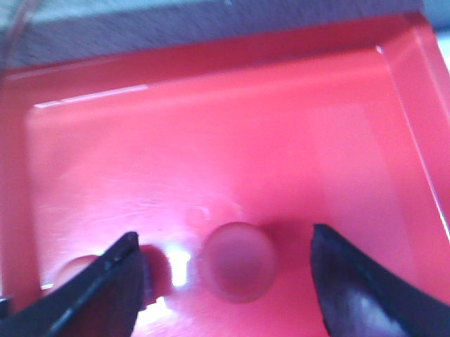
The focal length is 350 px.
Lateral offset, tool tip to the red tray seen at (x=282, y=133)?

Roughly 40 mm right for the red tray.

